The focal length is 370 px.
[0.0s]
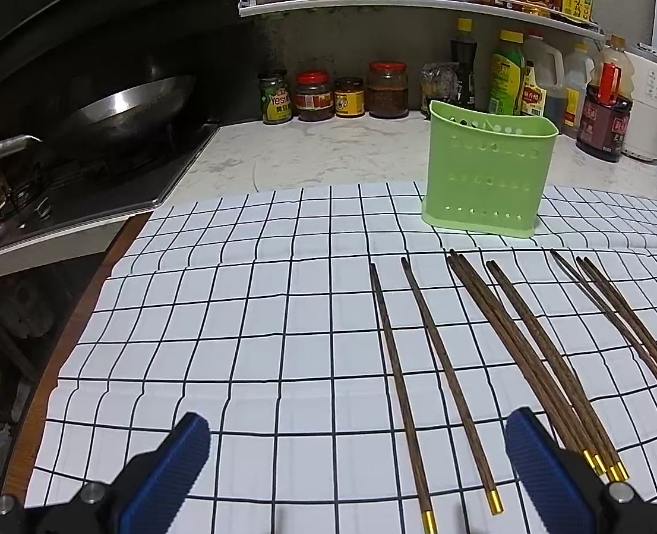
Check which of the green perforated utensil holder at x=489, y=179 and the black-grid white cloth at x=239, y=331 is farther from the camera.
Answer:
green perforated utensil holder
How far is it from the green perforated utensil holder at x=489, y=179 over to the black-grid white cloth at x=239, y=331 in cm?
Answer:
29.8
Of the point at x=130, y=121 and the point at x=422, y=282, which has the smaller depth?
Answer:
point at x=422, y=282
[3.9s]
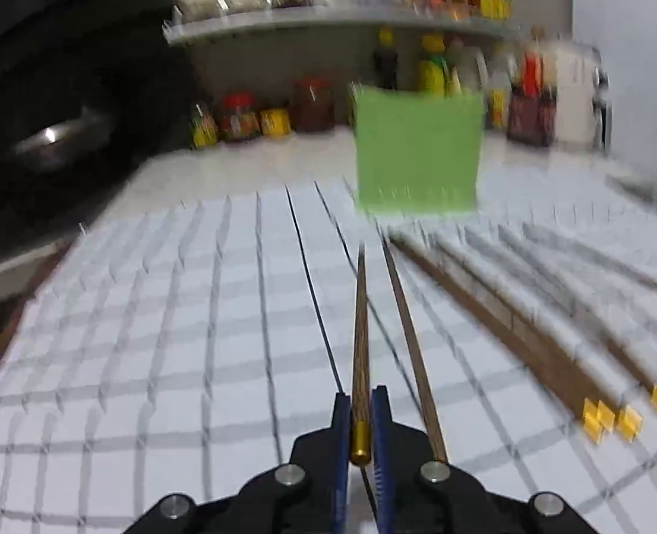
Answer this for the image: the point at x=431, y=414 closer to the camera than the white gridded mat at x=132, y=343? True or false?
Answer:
True
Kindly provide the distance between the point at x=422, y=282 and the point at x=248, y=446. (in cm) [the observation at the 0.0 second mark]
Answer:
21.5
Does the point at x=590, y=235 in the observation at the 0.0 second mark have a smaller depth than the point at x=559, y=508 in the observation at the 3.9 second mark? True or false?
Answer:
False
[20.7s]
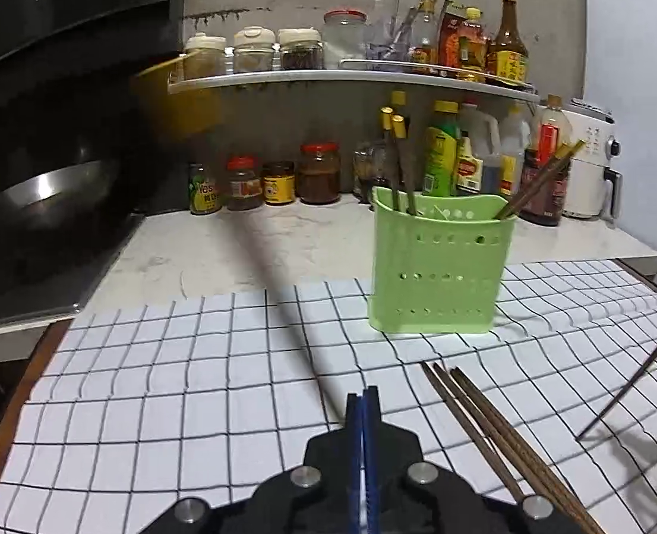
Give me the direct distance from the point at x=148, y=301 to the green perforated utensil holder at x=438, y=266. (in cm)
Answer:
36.6
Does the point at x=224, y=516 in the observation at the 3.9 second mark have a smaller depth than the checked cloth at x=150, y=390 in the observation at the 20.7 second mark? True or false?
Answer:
True
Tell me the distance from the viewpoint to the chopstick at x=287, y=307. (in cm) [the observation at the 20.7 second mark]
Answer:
41.9
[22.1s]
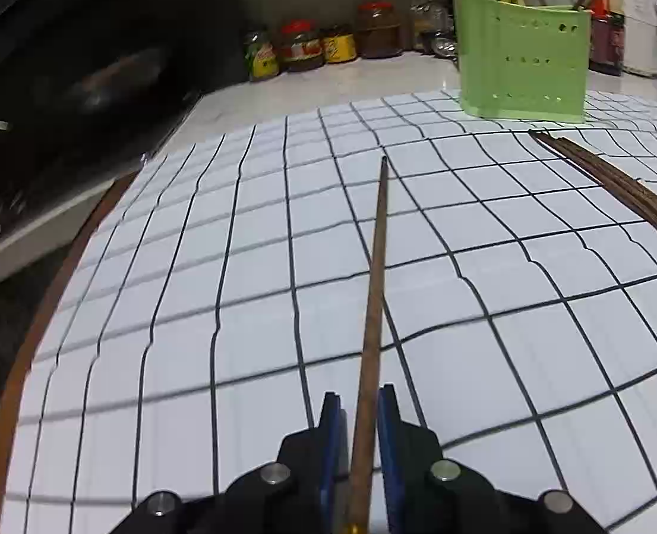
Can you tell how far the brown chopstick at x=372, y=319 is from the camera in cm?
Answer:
15.1
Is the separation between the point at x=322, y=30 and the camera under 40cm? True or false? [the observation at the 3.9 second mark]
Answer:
False
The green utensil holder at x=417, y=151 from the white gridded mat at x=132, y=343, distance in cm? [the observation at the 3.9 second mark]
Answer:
32.0
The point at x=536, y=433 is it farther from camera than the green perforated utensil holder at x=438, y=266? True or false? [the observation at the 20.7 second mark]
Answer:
False
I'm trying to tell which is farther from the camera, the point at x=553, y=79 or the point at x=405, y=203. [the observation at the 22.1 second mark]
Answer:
point at x=553, y=79
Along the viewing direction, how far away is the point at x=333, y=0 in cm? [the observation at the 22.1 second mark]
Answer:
65.8
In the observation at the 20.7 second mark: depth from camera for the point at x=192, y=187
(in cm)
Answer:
73.9
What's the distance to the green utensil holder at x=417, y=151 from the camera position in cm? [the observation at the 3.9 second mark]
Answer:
36.3
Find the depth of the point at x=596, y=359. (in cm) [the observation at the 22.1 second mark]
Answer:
11.5
